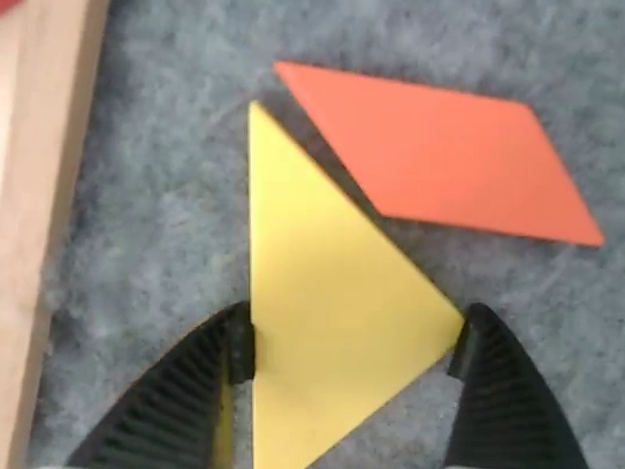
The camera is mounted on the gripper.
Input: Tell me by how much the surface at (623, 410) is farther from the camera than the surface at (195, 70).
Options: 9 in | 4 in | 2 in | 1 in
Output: 1 in
